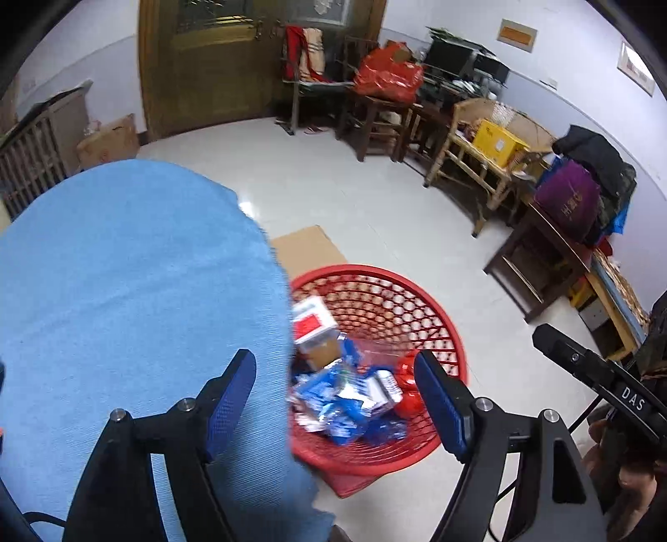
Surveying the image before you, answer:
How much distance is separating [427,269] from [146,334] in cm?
113.8

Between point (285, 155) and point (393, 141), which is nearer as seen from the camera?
point (285, 155)

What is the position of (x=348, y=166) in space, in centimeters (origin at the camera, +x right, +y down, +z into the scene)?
(11.2, -80.9, 160.4)

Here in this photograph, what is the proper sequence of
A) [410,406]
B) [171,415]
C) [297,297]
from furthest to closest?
[297,297]
[410,406]
[171,415]

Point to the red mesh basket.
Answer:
(421,292)

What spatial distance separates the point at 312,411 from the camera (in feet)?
0.798

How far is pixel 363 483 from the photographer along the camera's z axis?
282 millimetres

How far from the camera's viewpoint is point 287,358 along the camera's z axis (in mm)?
203

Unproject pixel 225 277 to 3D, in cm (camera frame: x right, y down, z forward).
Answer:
(-10.0, -0.8, 22.7)

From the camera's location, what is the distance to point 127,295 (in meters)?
0.195

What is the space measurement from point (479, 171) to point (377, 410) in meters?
1.568

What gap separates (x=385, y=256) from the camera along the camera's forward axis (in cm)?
114.7

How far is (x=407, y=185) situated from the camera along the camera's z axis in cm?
157.3

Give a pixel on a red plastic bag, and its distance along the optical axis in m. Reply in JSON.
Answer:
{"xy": [407, 394], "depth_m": 0.252}

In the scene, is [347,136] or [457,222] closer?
[457,222]

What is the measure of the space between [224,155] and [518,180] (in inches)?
76.82

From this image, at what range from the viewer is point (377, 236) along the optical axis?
3.992ft

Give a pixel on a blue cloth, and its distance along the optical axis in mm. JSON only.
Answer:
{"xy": [125, 271], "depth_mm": 210}

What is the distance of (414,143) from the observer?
1.800 m

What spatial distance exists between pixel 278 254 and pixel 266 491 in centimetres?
39.8
